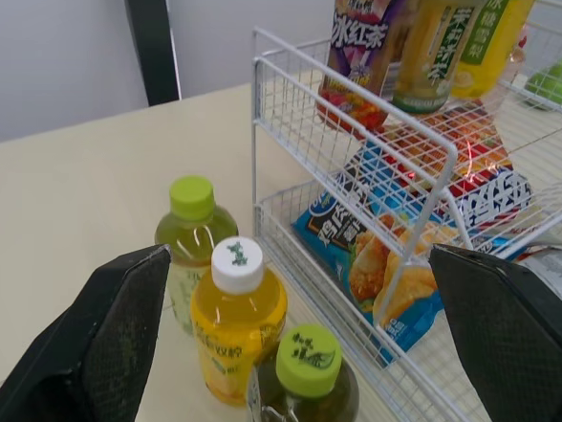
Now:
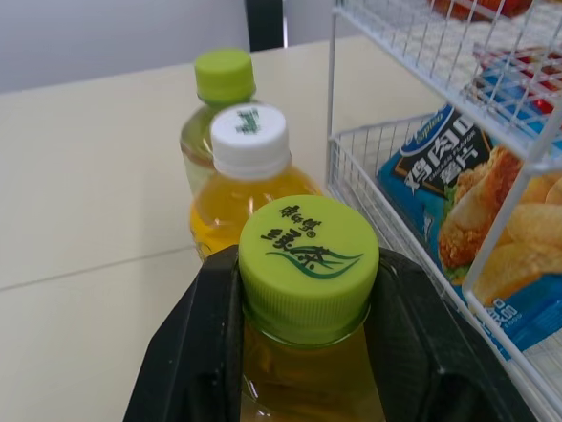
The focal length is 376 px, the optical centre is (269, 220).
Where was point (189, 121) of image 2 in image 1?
[162, 225]
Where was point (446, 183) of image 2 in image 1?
[349, 241]
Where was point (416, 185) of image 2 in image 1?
[327, 240]
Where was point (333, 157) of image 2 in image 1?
[258, 217]
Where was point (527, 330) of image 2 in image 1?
[410, 334]
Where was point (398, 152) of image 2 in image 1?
[307, 211]
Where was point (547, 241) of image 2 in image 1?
[414, 279]
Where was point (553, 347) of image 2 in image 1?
[427, 339]
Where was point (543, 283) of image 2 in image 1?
[416, 304]
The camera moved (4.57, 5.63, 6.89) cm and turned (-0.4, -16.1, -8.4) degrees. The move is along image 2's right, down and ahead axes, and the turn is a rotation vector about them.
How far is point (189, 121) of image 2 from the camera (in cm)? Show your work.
Same point in image 1: (162, 225)
Lens distortion: small
Corrected for the turn = (162, 225) rotated by (0.4, 16.1, 8.4) degrees = (271, 215)
Shift in y = 215 - 121 = 94 px
Pixels from centre = 215 - 220 = -5 px
Depth = (focal length * move down - pixels from centre * move ahead) / shift = (376 * 5.63 - (-5) * 6.89) / 94 = (2116.88 - (-34.45)) / 94 = 2151.33 / 94 = 22.9 cm
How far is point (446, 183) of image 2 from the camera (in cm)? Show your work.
Same point in image 1: (349, 241)
Lens distortion: small
Corrected for the turn = (349, 241) rotated by (0.4, 16.1, 8.4) degrees = (465, 261)
Shift in y = 261 - 183 = 78 px
Pixels from centre = 261 - 220 = 41 px
Depth = (focal length * move down - pixels from centre * move ahead) / shift = (376 * 5.63 - 41 * 6.89) / 78 = (2116.88 - 282.49) / 78 = 1834.39 / 78 = 23.5 cm
